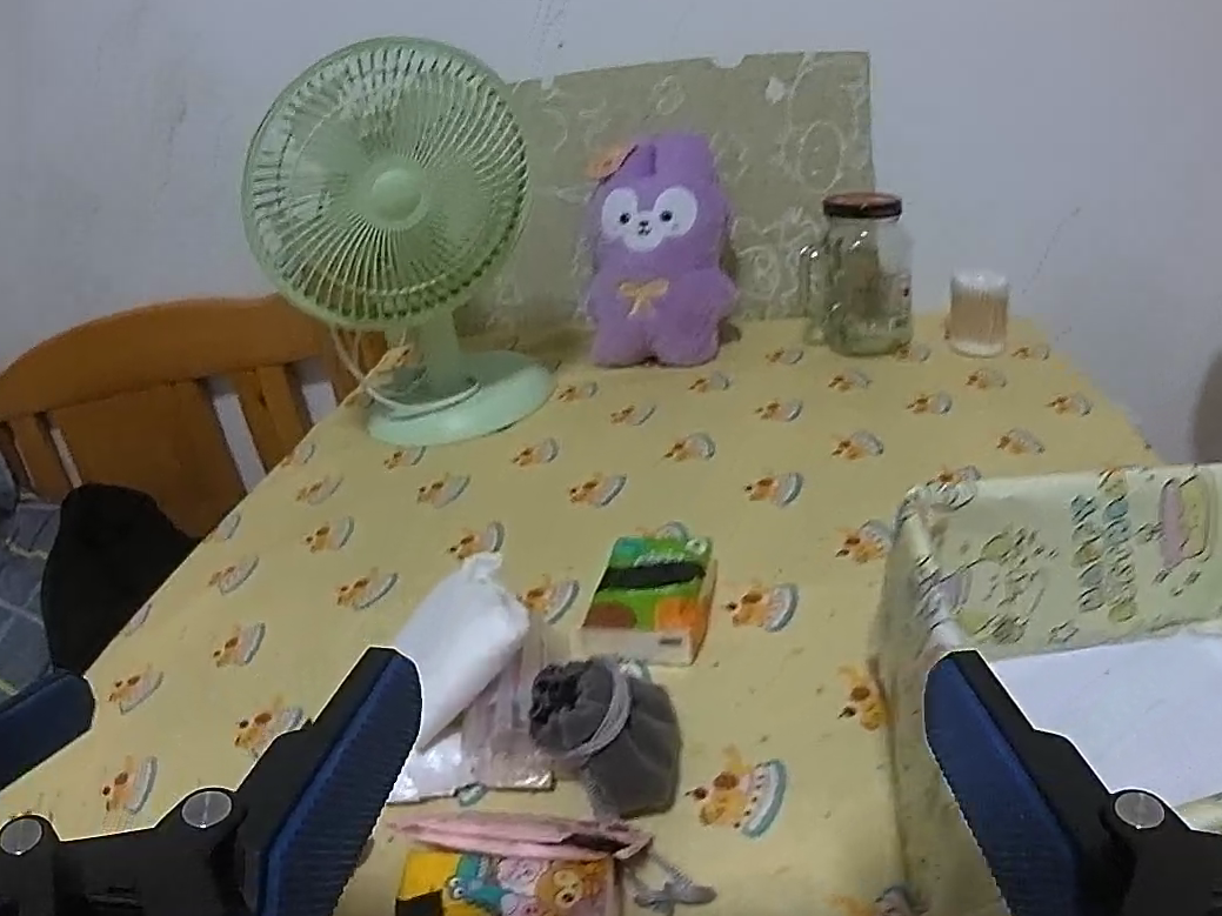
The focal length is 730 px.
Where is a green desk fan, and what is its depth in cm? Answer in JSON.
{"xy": [385, 172], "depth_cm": 43.1}
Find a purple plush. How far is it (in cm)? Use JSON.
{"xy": [660, 299], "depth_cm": 63.3}
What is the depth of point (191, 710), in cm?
31.7
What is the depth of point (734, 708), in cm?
30.4
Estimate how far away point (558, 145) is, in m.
0.681
